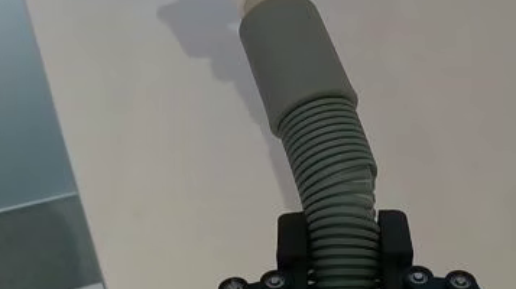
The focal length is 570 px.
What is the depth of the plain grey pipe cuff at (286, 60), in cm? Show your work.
Actual span ≈ 3.0 cm
Edge pixels: (253, 73), (331, 44)
Apparent span = √((331 - 253)² + (73 - 44)²) = 83 px
Distance from the camera = focal length × actual span / apparent span = 570 × 3.0 / 83 = 20.6 cm
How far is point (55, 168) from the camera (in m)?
1.309
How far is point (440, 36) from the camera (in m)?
0.487
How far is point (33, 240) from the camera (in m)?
1.323
